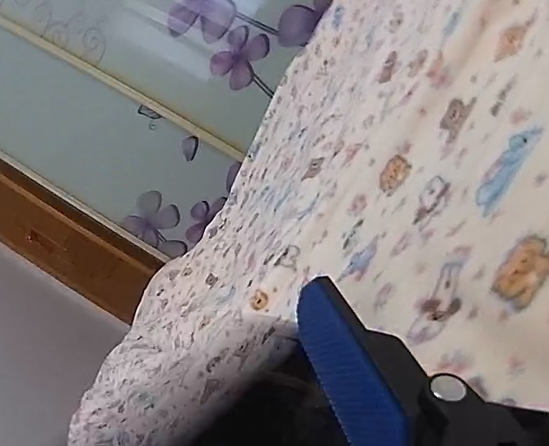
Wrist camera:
I'm trying to tell which is farther from the camera, the surface at (254, 335) or the surface at (303, 12).
Answer: The surface at (303, 12).
How far is the surface at (141, 76) from where the picture was taken? Use cm. No need to be exact. Write numbers in words.
Answer: Two hundred sixteen centimetres.
nearer the camera? the surface at (540, 67) or the surface at (509, 343)
Answer: The surface at (509, 343).
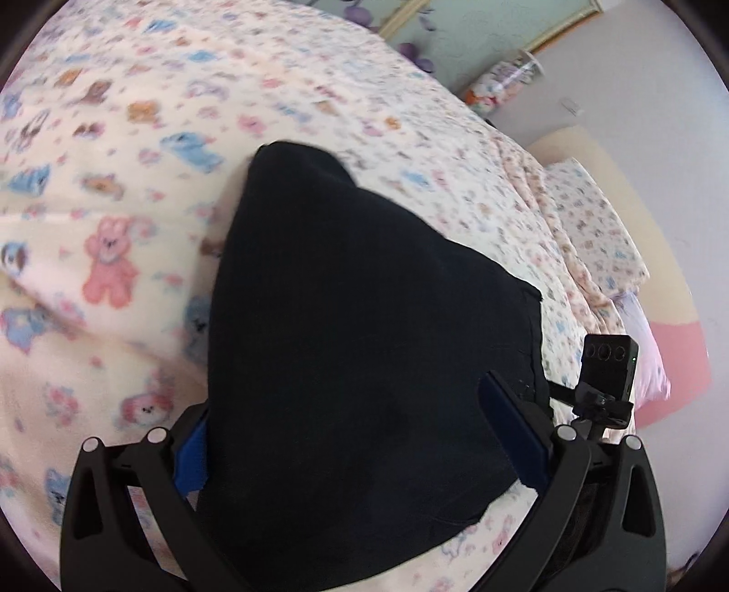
I'm trying to tell which is farther from the camera, the surface at (192, 464) or the surface at (279, 214).
Answer: The surface at (279, 214).
How far is the surface at (163, 204) from where the picture was taken? Use cm. No need to be exact. Write numbers in words.
Answer: Twelve centimetres.
nearer the camera? the surface at (227, 491) or the surface at (454, 235)
Answer: The surface at (227, 491).
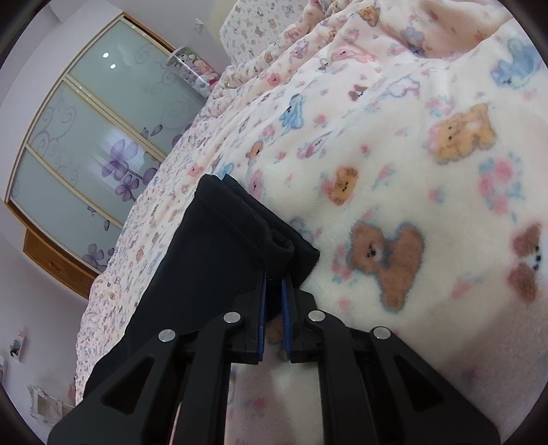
I'm trying to tell which is farther from the camera, the surface at (424, 132) or the surface at (145, 186).
Answer: The surface at (145, 186).
How far is the surface at (239, 340) from where the picture was taken? Use cm. No need to be exact. Write numbers in words.
Answer: Seven centimetres.
nearer the camera? the surface at (291, 401) or the surface at (106, 128)
Answer: The surface at (291, 401).
